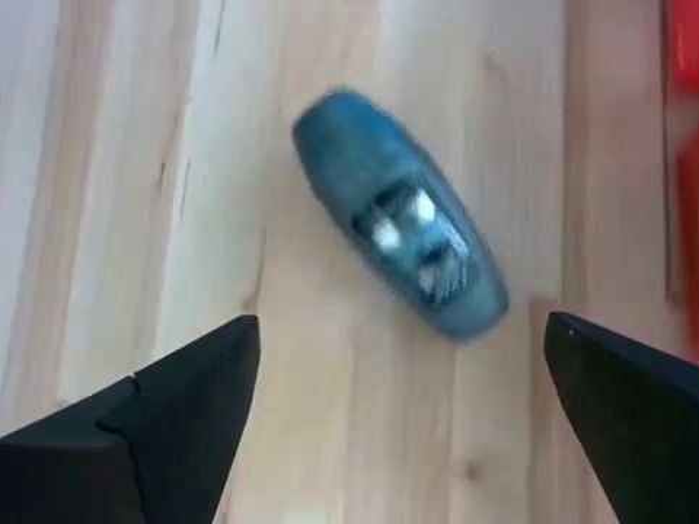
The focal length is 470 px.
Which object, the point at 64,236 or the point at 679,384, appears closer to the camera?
the point at 679,384

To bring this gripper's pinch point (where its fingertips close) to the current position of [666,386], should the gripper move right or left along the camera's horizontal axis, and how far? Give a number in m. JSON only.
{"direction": "right", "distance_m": 0.036}

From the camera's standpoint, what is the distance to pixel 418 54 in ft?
0.729

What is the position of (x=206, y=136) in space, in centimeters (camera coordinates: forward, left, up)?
(22.8, 6.8, 6.0)

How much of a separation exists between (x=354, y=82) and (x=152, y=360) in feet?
0.516

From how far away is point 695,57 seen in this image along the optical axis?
0.613 feet

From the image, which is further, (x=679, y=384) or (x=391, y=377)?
(x=391, y=377)

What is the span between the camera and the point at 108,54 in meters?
0.239

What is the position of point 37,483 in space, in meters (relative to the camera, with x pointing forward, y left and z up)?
(0.045, 0.029, -0.021)

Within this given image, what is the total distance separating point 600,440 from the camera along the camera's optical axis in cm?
9.3

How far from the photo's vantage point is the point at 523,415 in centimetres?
19.5

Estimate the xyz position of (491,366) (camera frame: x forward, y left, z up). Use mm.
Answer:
(200, -60, -44)

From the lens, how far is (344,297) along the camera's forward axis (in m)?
0.210

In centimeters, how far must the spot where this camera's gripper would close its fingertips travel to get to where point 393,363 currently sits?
9.8

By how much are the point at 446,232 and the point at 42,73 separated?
217 mm

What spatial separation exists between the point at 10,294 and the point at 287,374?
137 mm

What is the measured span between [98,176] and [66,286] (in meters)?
0.053

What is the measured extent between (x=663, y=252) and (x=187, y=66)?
0.236m

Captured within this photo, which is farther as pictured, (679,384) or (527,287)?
(527,287)

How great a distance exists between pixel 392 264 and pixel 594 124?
11.7 cm

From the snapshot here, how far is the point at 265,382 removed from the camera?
0.208 meters

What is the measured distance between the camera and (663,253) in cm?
19.8

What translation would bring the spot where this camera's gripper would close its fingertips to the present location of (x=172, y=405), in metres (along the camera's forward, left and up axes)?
(-0.040, 0.040, -0.002)

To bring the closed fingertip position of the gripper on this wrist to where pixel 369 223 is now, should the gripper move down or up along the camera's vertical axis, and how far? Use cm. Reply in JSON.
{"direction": "up", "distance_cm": 3.3}

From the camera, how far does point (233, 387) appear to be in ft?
0.297
